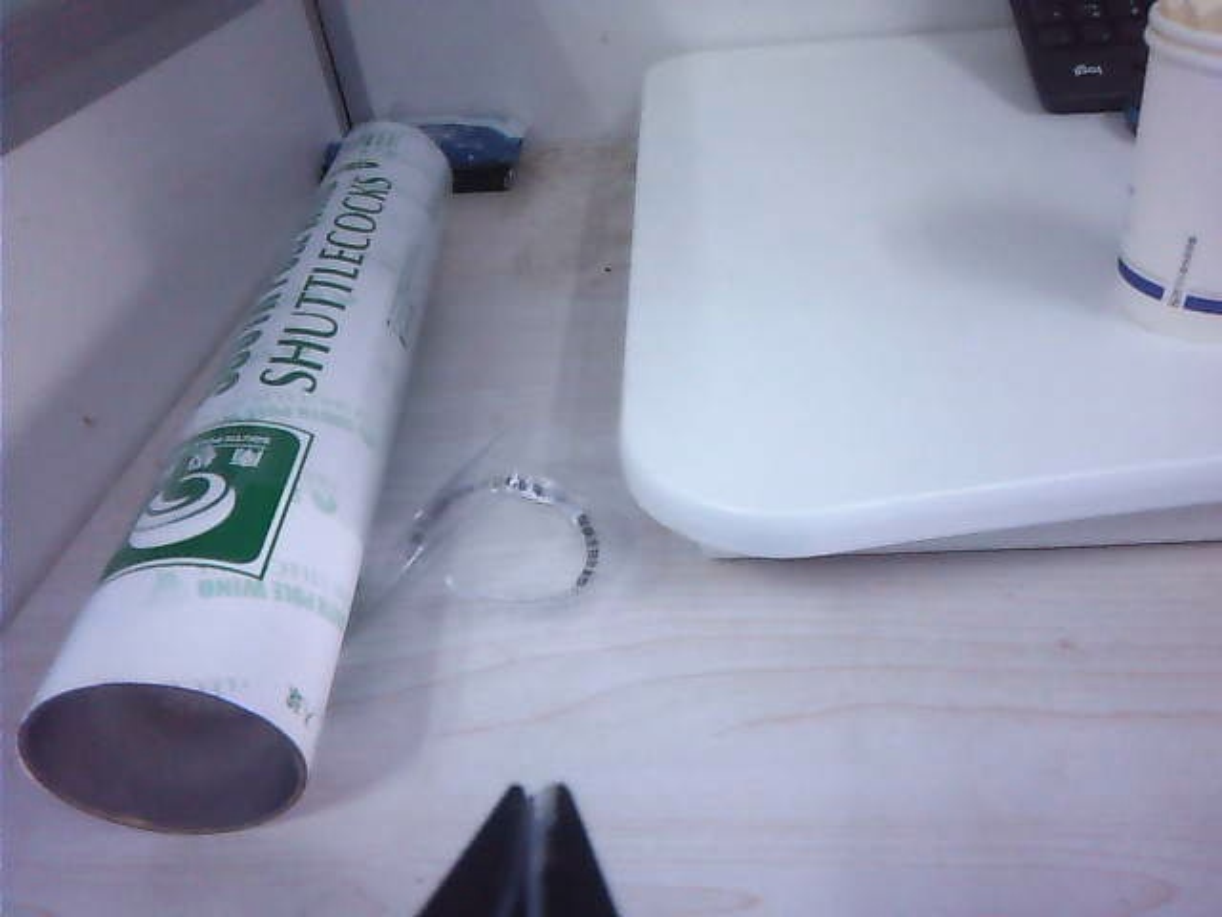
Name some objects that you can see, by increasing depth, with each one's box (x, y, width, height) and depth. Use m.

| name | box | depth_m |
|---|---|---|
| white paper cup | [1117, 2, 105, 340] | 0.270 |
| white plastic board | [621, 31, 601, 527] | 0.316 |
| black keyboard | [1010, 0, 143, 113] | 0.429 |

